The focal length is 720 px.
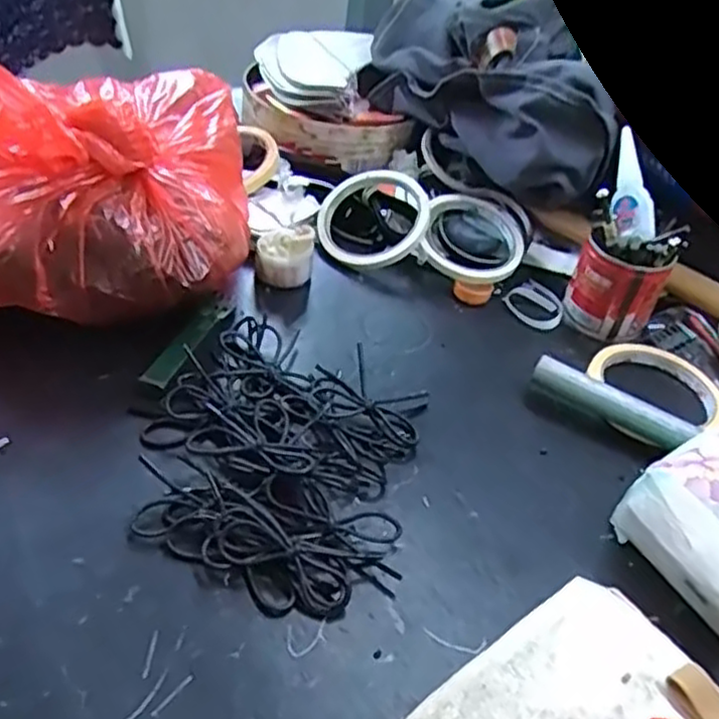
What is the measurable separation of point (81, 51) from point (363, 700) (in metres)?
1.435

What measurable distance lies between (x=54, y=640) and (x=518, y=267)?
0.428m

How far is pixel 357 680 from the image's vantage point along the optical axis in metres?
0.325

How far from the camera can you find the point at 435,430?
450 millimetres

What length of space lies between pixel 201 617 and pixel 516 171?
15.84 inches

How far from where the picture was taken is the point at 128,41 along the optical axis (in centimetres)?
138.5

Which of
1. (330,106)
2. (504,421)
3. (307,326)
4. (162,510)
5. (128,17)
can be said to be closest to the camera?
(162,510)

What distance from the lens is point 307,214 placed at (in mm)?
589

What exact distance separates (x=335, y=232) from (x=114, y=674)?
15.30 inches

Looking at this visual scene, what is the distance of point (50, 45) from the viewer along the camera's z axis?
4.521ft

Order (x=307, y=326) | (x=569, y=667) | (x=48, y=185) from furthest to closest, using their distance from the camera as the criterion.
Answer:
(x=307, y=326) > (x=48, y=185) > (x=569, y=667)

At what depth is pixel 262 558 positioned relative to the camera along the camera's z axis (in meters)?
0.356

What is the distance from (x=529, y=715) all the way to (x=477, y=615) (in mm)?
69

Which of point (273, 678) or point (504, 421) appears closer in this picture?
point (273, 678)

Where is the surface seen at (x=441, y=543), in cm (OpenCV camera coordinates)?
(4.4, 9.9, 38.9)

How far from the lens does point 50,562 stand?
1.138 ft

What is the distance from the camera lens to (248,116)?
680 millimetres

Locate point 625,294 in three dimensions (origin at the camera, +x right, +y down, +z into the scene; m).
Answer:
(0.193, -0.047, 0.521)

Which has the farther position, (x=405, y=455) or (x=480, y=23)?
(x=480, y=23)

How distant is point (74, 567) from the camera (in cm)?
34.5

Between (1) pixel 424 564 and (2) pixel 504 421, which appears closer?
(1) pixel 424 564

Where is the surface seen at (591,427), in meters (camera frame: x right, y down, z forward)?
(0.155, 0.045, 0.481)

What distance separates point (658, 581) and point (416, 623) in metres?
0.141
